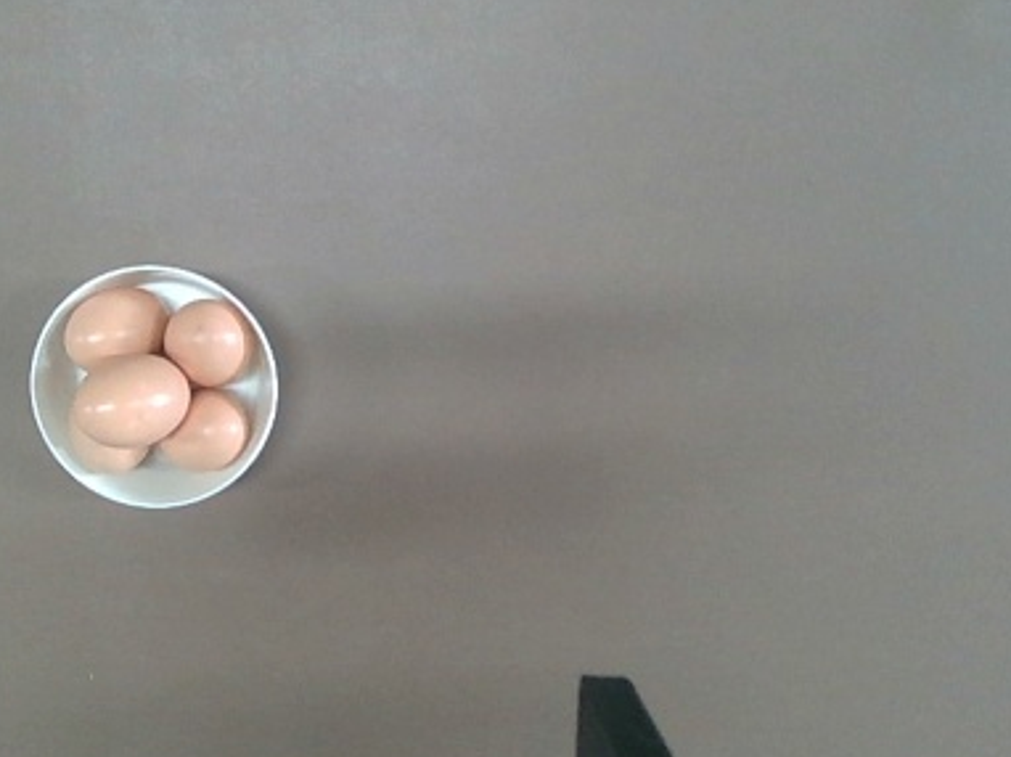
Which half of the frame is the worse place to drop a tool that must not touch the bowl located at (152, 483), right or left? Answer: left
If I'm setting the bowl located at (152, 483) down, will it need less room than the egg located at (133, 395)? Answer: no
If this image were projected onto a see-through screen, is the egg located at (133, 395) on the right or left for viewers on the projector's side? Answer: left
